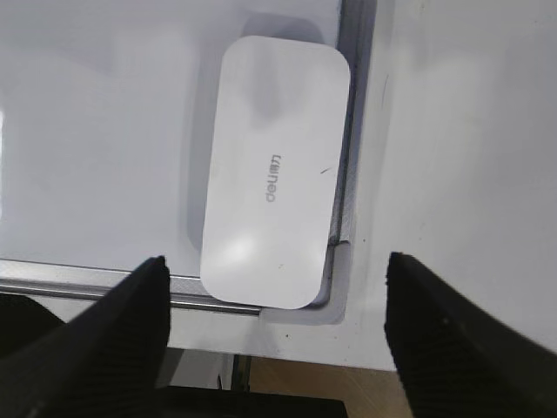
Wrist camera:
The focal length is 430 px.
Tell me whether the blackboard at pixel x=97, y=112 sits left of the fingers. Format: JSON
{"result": true}

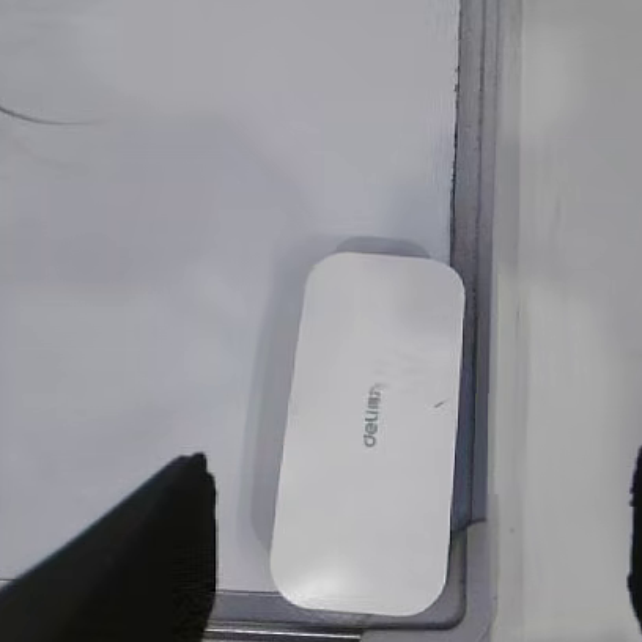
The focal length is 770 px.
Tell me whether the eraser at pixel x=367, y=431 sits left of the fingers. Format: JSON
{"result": true}

